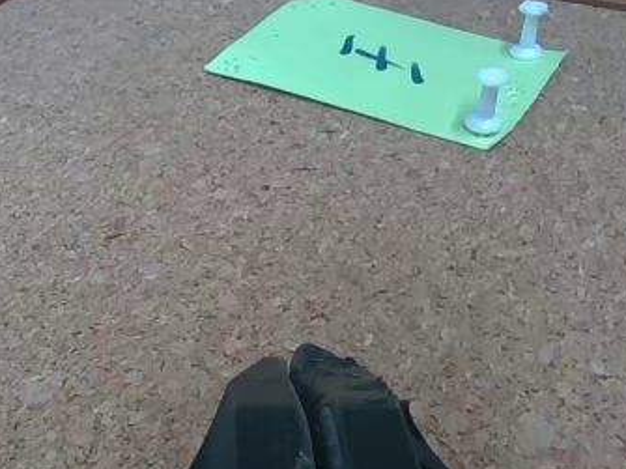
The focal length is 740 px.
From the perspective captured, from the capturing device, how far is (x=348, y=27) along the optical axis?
7.86 inches

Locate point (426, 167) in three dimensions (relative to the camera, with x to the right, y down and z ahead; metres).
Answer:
(0.022, -0.013, 0.152)

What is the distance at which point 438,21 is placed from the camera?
203mm

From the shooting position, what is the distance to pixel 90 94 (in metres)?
0.174

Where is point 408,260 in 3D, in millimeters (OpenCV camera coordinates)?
(16, 5, 130)

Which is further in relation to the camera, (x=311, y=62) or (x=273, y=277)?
(x=311, y=62)

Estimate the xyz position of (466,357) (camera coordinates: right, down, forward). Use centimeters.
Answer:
(2.3, 1.9, 11.4)

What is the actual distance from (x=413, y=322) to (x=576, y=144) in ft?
0.206

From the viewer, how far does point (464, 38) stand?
7.68 inches

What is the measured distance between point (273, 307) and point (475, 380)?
0.034 meters

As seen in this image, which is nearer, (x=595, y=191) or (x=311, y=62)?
(x=595, y=191)

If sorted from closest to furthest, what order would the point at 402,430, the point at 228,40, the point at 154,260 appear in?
1. the point at 402,430
2. the point at 154,260
3. the point at 228,40

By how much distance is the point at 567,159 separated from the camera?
0.506ft

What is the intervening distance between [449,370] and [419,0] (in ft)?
0.431

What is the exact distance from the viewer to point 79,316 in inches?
4.67

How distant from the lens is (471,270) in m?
0.129

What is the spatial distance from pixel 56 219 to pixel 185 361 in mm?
46

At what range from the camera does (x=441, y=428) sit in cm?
10.4

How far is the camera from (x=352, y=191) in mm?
146

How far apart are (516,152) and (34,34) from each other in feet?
0.427

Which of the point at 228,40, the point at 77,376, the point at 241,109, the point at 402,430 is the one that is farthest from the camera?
the point at 228,40

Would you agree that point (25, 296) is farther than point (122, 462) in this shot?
Yes

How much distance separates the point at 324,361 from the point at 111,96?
0.103 metres
